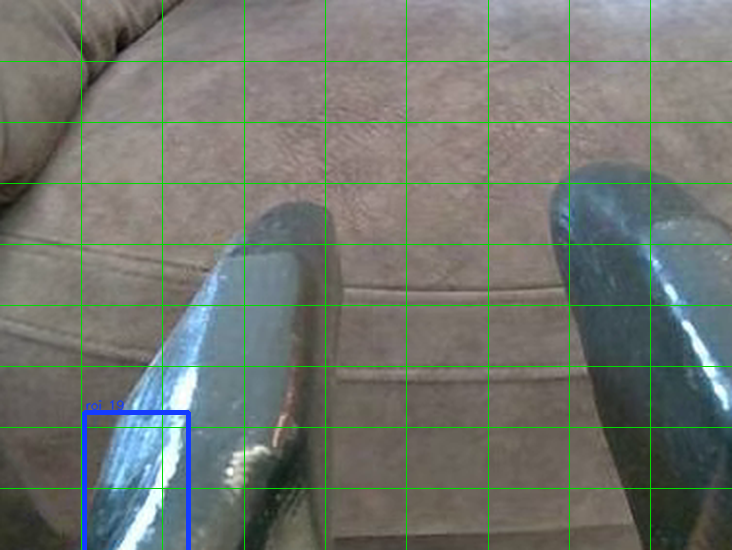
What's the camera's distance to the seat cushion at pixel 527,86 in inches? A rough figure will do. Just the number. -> 14
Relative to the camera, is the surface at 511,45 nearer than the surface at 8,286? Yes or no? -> No
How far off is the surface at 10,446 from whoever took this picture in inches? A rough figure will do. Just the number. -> 14
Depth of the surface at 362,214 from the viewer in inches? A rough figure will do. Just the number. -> 13
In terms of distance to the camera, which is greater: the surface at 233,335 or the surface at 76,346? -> surface at 76,346
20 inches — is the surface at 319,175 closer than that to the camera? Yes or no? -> Yes
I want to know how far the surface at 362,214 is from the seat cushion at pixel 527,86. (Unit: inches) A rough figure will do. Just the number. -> 4
